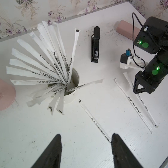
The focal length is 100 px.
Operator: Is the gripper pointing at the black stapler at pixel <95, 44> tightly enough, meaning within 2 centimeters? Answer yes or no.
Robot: no
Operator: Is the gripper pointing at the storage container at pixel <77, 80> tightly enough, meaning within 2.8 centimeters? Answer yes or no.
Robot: no
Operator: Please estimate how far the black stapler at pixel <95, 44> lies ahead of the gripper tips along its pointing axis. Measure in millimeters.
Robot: Looks like 403 millimeters.
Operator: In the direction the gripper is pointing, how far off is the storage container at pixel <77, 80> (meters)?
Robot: Approx. 0.220 meters.
